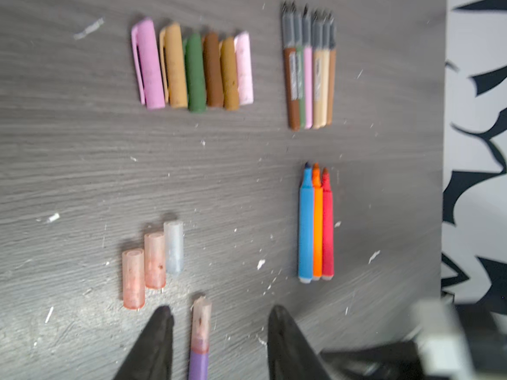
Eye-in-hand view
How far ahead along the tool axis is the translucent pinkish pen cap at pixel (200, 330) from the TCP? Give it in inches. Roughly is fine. 4
